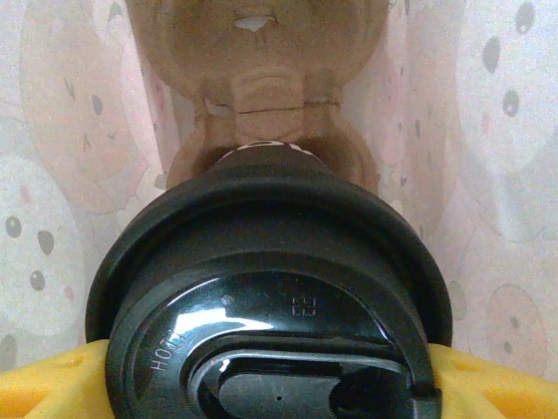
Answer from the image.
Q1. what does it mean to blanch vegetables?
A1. boil briefly, then chill in ice water

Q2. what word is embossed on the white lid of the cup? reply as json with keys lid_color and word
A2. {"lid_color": "black", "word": "hot"}

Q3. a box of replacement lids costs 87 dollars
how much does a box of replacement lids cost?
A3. 87 dollars

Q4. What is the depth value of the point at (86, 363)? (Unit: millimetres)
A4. That's 77 millimetres.

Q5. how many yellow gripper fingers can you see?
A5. there are two yellow gripper fingers.

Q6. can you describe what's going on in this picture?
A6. a cup with a shiny black lid is held between two yellow gripper fingers, seen from above. behind it is a brown molded pulp carrier, and the surface underneath has a pale pattern of cartoon faces in white, pink and beige.

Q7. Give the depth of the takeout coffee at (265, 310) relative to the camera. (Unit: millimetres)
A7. It's 72 millimetres away.

